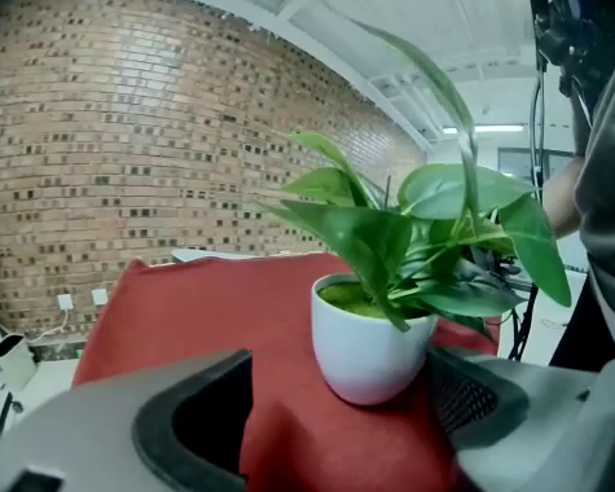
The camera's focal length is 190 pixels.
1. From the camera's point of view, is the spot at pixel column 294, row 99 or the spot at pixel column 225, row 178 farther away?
The spot at pixel column 294, row 99.
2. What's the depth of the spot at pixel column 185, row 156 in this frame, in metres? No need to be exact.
About 1.4 m.
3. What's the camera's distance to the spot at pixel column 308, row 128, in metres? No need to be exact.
About 2.0 m.
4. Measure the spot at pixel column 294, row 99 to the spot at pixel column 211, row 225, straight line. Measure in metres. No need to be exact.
About 1.5 m.
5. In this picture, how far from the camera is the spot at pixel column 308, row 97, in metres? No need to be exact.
About 1.9 m.
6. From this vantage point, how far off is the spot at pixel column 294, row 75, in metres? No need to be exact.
About 1.8 m.
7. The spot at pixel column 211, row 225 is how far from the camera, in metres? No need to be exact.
About 1.6 m.
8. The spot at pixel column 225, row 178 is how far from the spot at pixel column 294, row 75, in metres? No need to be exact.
About 1.4 m.
